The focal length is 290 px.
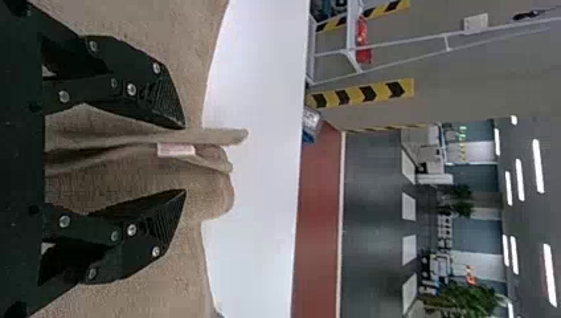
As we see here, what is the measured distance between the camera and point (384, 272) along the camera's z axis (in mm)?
4443

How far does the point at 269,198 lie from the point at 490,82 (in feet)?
6.238

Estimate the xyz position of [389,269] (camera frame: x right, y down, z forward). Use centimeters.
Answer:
(176.1, 187.7, 480.2)

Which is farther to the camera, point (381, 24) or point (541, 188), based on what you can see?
point (541, 188)

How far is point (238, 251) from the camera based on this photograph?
13.33 inches

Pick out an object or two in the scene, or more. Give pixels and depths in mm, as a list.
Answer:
- small pale tag [176, 150]: 253 mm

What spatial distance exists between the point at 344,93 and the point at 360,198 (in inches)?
72.49

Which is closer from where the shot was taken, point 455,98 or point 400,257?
point 455,98

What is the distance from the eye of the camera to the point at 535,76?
162.7 cm

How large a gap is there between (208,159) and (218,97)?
0.076 metres

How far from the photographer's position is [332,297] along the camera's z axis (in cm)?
271.8

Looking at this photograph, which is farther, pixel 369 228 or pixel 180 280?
pixel 369 228

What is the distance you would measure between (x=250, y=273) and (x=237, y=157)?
14.6 cm

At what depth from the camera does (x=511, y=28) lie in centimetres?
164.7

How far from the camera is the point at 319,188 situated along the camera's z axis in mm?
2582

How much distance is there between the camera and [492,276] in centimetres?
1180.4

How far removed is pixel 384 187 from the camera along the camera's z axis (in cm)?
471.0

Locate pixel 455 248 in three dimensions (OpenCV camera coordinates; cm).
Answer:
(766.4, 405.9, 1277.3)
